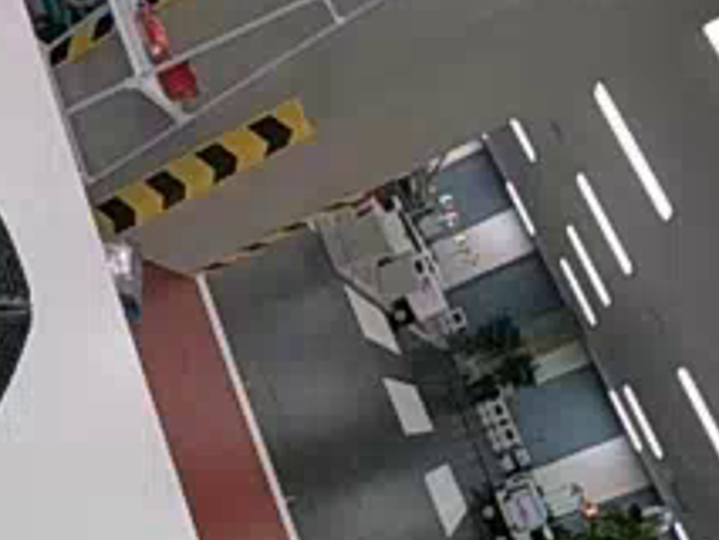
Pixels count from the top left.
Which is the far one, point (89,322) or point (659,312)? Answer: Point (659,312).
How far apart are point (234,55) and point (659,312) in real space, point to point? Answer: 22.4 feet.
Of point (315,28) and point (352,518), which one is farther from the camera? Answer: Point (352,518).
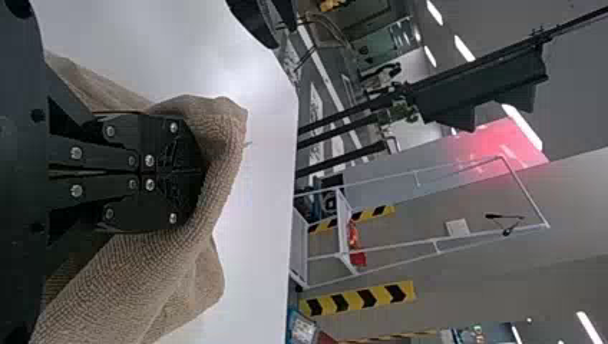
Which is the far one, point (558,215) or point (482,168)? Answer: Point (482,168).
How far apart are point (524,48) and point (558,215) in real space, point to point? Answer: 3.3 feet.
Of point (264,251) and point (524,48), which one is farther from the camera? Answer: Point (524,48).
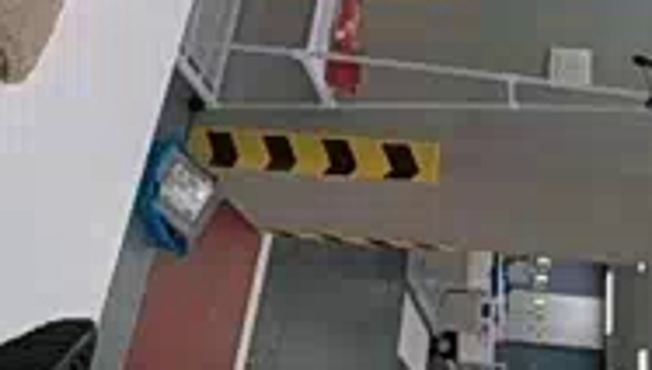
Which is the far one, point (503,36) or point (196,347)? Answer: Point (196,347).
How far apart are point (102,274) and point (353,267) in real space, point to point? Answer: 14.4 feet.
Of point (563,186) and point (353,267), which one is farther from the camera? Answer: Point (353,267).
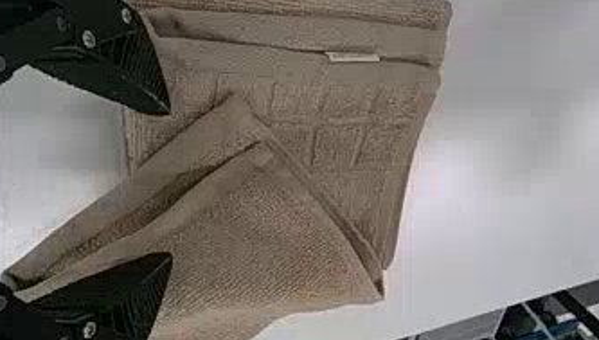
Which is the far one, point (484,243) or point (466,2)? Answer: Point (484,243).
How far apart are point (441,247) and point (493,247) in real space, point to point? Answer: 0.2 feet.
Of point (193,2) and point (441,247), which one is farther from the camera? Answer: Point (441,247).
